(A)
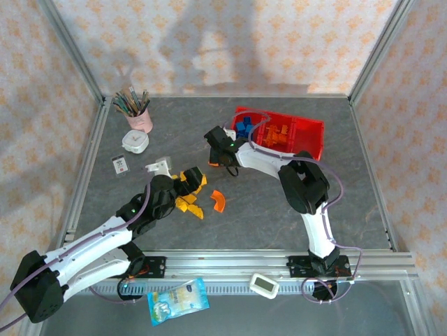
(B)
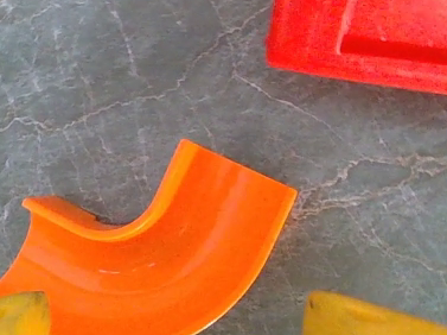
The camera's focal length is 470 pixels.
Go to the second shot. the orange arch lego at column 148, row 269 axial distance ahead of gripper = 26mm
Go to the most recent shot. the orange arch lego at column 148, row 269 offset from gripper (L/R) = left by 7mm
